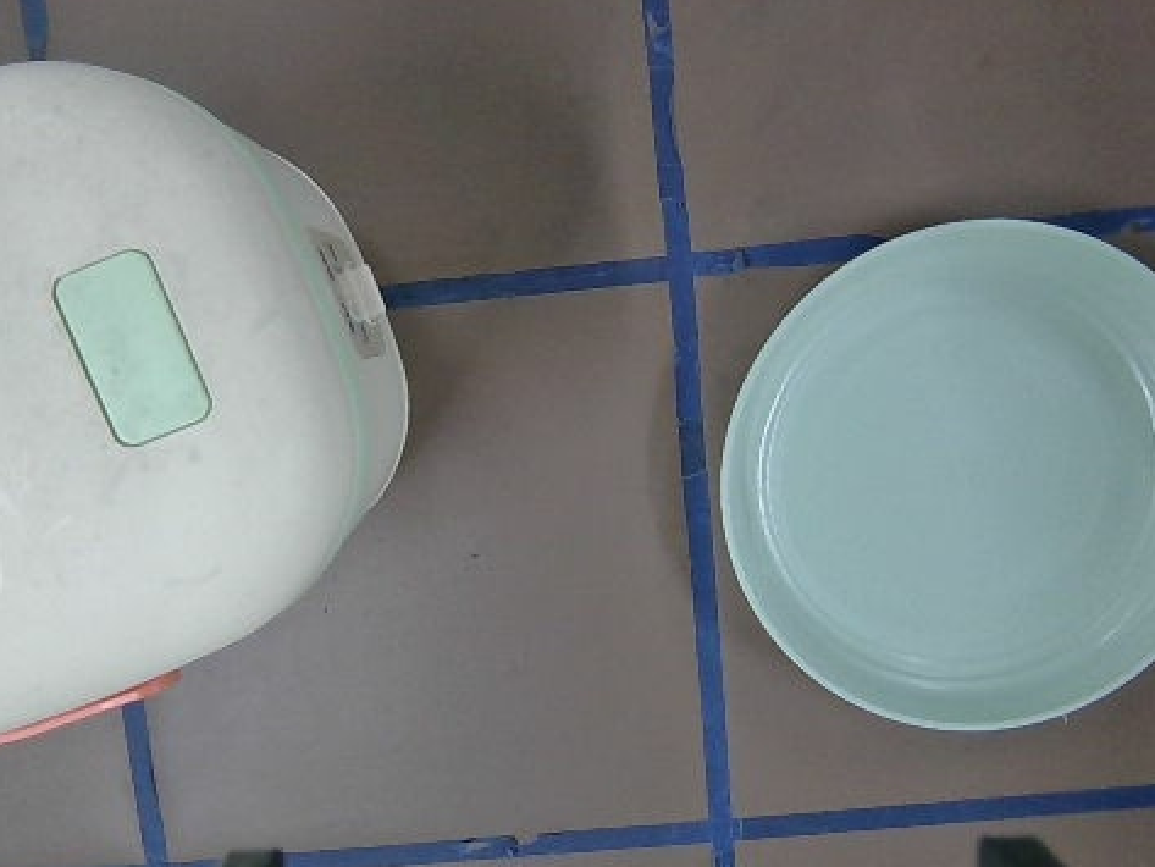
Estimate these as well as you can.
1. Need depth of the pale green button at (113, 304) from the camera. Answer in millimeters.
276
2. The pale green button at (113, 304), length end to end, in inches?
1.7
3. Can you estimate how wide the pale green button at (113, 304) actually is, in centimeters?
2.5
